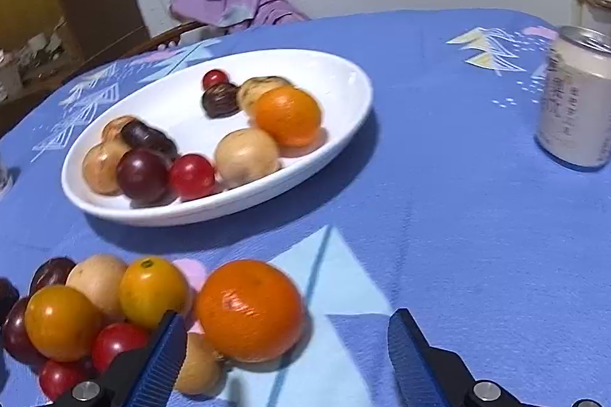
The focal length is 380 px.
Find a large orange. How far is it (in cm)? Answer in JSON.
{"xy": [251, 311], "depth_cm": 14.4}
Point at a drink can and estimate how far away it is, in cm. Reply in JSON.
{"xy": [582, 101], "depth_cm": 18.0}
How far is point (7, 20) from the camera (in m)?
1.051
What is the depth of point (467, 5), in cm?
106.2
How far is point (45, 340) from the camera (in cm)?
14.0
